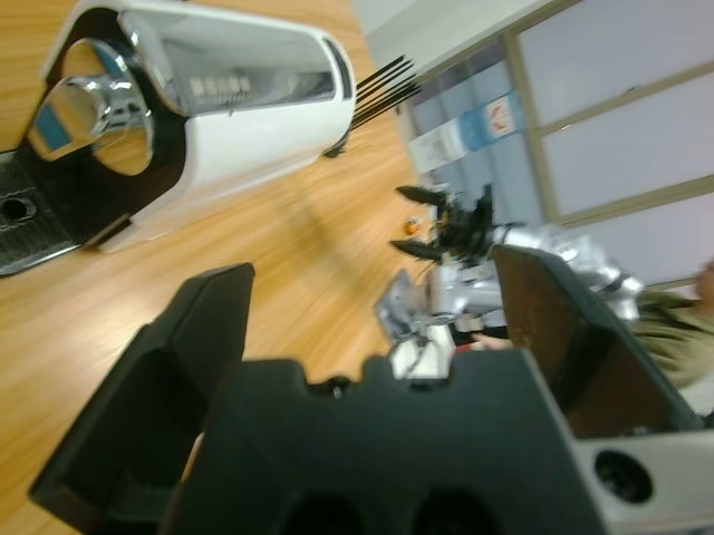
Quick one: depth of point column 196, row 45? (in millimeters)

167 mm

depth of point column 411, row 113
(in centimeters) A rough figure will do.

240 cm

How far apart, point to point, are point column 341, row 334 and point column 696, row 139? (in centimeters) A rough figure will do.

254 cm

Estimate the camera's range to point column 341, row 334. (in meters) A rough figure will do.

0.57 m

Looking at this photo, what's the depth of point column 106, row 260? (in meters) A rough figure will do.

0.30 m

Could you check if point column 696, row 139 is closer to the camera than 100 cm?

no

